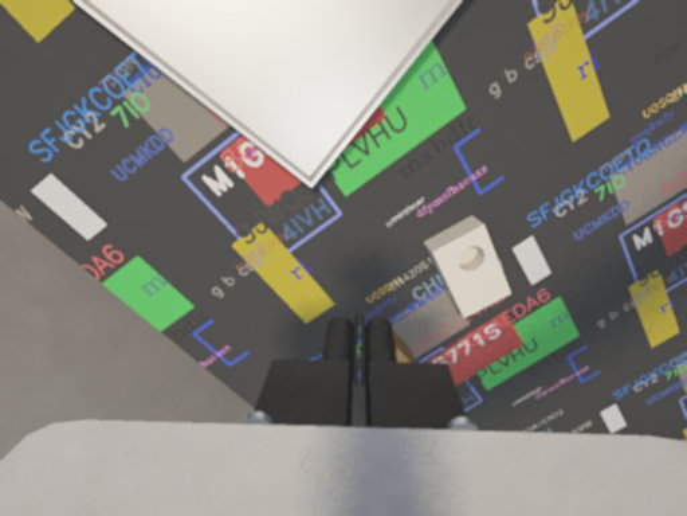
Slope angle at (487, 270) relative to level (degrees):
1
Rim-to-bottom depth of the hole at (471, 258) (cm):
1.2
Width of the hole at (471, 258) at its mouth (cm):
2.0
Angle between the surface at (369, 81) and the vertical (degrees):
90
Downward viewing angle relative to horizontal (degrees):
64
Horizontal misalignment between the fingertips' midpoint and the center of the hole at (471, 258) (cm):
11.6
